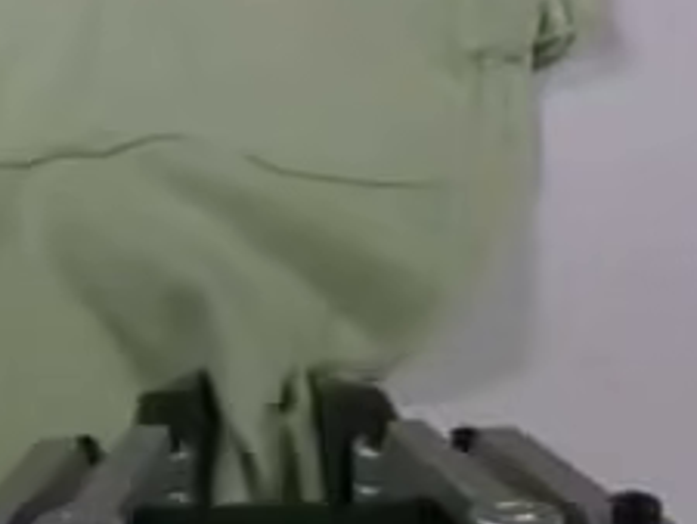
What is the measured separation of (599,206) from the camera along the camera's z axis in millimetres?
301

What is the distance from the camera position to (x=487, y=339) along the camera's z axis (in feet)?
0.85

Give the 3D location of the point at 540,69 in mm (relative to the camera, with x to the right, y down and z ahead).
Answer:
(65, -66, 357)

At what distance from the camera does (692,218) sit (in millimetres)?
299

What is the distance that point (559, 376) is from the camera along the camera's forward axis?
0.25m

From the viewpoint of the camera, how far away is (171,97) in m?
0.33

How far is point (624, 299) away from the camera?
27.2 centimetres

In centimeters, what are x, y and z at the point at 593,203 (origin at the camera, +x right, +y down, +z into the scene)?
(6.9, -1.7, 30.2)

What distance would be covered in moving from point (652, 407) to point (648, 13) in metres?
0.19

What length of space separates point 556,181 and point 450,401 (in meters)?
0.08

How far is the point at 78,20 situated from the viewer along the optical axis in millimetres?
365

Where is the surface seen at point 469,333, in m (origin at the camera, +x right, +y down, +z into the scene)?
(0.030, 0.018, 0.266)

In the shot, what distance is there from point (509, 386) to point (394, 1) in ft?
0.61

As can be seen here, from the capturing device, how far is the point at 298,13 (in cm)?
37.4

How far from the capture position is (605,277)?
0.28 metres

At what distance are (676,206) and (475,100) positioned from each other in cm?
7.0
